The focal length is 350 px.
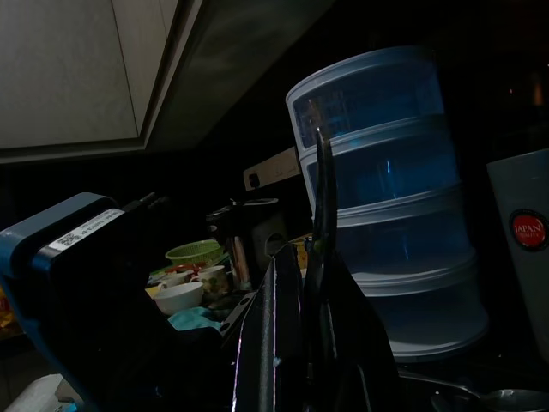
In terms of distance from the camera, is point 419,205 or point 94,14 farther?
point 94,14

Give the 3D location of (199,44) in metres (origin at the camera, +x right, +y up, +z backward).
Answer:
(-0.152, 0.309, -0.680)

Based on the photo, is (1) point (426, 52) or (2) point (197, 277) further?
(2) point (197, 277)

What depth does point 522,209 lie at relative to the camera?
1.204 feet

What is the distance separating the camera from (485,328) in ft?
1.505

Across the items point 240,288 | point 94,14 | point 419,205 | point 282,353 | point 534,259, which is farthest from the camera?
point 94,14

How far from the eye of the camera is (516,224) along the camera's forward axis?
14.77 inches

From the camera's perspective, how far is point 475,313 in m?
0.491

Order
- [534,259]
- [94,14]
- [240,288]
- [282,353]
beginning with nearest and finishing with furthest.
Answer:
1. [282,353]
2. [534,259]
3. [240,288]
4. [94,14]

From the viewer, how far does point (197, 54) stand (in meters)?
0.721

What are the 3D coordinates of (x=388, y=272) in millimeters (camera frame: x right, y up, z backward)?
(156, -101, -480)

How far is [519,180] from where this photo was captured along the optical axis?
366mm

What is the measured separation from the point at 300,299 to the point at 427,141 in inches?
18.94

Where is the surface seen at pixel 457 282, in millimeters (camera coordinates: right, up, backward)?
(228, -104, -432)

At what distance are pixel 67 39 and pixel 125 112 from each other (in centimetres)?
29.0

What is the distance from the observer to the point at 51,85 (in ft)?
3.744

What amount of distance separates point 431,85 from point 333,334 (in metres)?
0.500

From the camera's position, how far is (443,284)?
1.406ft

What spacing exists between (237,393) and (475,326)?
50.5 cm

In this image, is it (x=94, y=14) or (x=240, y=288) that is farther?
(x=94, y=14)

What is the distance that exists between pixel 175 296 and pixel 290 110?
46.8 cm

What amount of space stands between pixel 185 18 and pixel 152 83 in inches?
13.42

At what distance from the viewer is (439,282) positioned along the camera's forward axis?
0.429m
